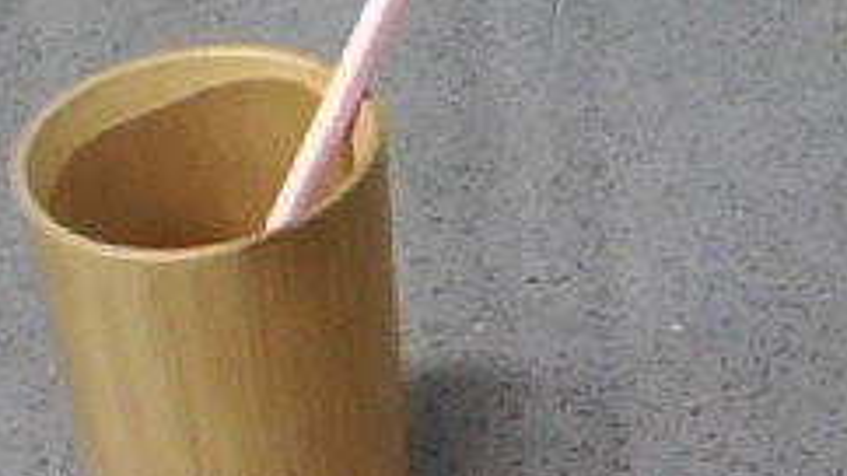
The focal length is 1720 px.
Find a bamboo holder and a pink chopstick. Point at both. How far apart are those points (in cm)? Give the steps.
Bamboo holder: at (225, 348), depth ≈ 34.7 cm
Pink chopstick: at (348, 75), depth ≈ 36.8 cm
Gap in the image plane ≈ 6.4 cm
Depth gap = 36.8 − 34.7 = 2.1 cm
Straight-line distance = √(gap in the image plane² + depth gap²) = √(6.4² + 2.1²) = 6.7 cm
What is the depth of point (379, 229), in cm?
36.5
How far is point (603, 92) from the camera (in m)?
0.608
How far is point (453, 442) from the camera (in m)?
0.481
